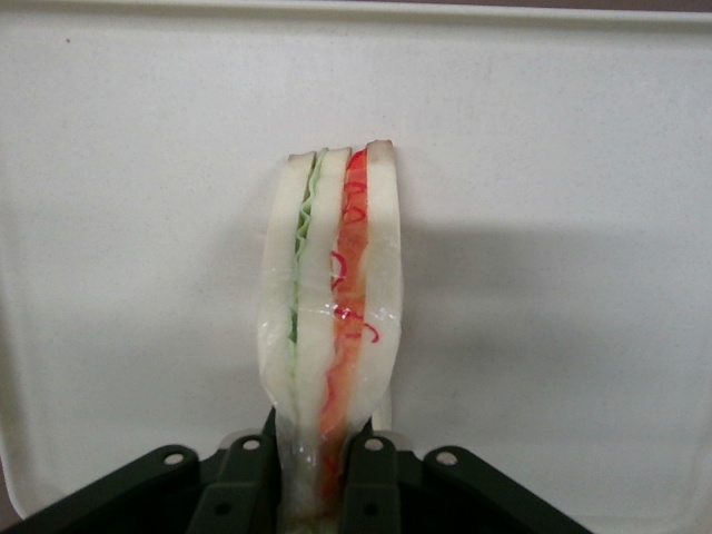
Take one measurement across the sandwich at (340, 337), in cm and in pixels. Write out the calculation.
True size ≈ 4.3 cm
Endpoints: (257, 333), (400, 340)
Size in pixels = sqrt((400 - 257)^2 + (340 - 333)^2) = 143 px
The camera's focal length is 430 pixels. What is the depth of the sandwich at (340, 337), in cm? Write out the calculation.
Depth = focal length * true size / size in pixels = 430 * 4.3 / 143 = 12.9 cm
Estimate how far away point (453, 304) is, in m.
0.21
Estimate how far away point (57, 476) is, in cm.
23.4
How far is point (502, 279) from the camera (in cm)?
20.5
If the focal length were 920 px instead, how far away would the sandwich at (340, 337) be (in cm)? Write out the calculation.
Depth = focal length * true size / size in pixels = 920 * 4.3 / 143 = 27.7 cm
